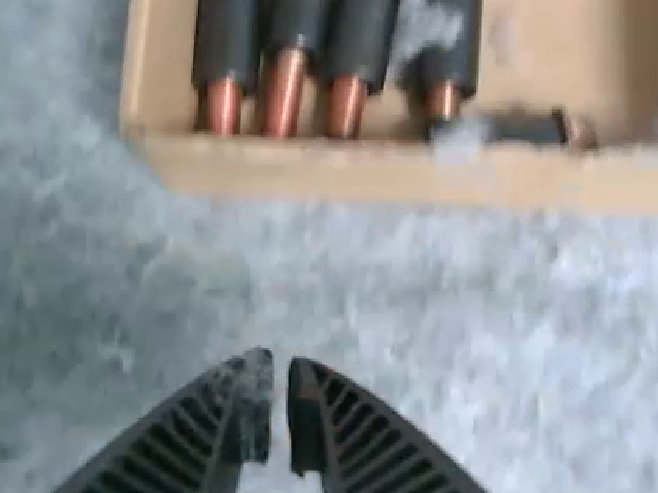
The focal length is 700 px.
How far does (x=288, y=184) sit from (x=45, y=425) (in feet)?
0.291

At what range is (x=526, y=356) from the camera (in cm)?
19.0

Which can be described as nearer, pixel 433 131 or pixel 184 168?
pixel 184 168

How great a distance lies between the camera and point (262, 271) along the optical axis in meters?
0.195

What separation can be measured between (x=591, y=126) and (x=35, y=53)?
0.552ft

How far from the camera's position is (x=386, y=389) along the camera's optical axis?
187 mm

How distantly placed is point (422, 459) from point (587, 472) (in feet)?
0.334

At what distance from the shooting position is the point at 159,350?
0.618 ft

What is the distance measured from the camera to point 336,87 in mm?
196

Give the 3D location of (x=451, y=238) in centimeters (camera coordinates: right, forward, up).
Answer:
(3.5, 19.8, 0.2)

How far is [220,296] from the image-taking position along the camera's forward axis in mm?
193

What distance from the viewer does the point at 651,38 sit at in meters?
0.217

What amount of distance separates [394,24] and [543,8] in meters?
0.052

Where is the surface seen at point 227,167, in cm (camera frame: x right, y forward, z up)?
(-2.4, 16.9, 1.9)

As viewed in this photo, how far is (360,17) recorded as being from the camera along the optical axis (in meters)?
0.196

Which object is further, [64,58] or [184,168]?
[64,58]

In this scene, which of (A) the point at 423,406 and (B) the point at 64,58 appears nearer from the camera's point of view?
(A) the point at 423,406
